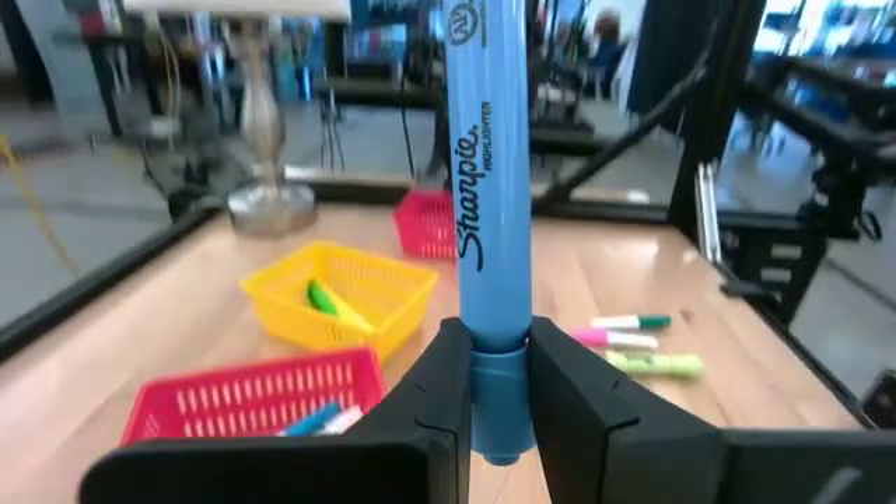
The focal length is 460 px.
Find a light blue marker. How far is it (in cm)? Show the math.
Pixel: (487, 196)
Edges: (457, 233), (529, 230)
Span in pixels = sqrt((529 - 457)^2 + (233 - 230)^2) = 72 px
Physical span: about 1.6 cm
Depth = focal length * physical span / span in pixels = 460 * 1.6 / 72 = 10.2 cm
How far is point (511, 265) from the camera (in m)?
0.096
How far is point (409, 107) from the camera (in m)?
1.083
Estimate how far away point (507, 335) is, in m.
0.097
